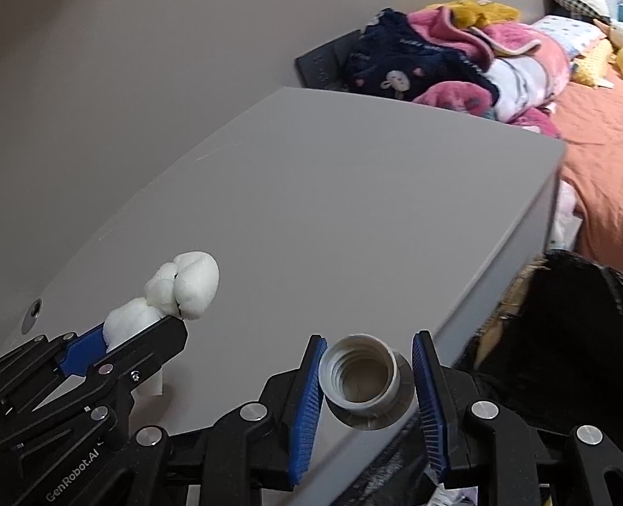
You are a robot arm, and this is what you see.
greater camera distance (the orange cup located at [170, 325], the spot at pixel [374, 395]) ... no orange cup in this image
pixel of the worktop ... [346, 215]
